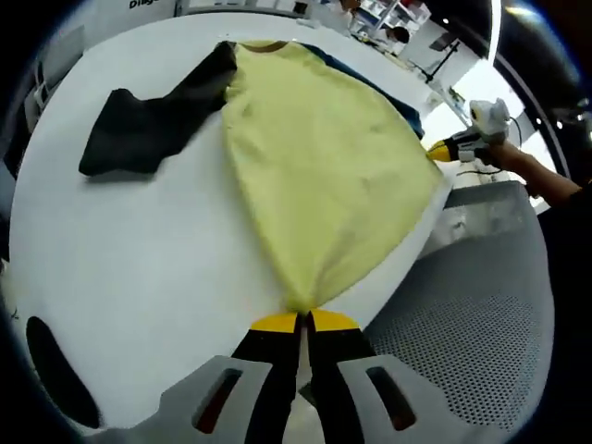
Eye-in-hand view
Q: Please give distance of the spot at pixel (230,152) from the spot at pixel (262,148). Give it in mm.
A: 28 mm
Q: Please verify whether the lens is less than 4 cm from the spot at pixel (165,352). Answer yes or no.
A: No
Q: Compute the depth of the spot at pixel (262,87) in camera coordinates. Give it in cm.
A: 20.6 cm
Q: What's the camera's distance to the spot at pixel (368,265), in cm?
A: 16.0 cm
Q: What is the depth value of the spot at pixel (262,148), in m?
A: 0.164 m
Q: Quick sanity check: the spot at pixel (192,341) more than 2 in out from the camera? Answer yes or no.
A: Yes
